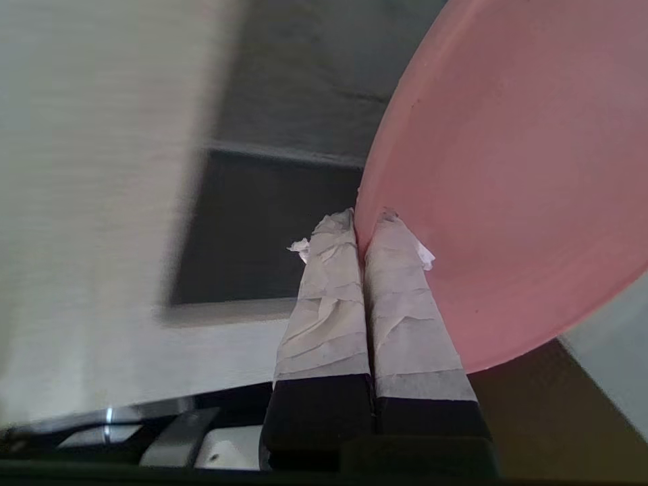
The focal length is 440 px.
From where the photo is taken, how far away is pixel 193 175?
0.234 m

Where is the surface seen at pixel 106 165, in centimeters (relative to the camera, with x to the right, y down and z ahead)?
(-10.4, -3.7, 20.5)

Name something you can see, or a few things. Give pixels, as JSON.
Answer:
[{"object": "pink plate", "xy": [547, 175]}]

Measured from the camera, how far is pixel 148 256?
254mm

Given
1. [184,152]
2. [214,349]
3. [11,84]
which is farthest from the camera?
[214,349]

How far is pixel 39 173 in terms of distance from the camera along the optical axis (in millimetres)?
192

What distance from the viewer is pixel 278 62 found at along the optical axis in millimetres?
217

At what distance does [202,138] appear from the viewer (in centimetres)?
22.2

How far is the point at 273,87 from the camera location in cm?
22.5

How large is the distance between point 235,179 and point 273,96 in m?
0.051

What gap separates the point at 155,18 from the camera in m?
0.174

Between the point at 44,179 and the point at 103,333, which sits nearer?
the point at 44,179

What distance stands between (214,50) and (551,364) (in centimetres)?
66.1

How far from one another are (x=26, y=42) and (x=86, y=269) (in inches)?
4.81

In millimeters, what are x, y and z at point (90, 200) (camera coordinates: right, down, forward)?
(-116, -21, 213)

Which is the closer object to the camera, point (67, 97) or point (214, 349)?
point (67, 97)

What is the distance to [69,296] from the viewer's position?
0.246 metres

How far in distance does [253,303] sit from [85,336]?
11.6cm
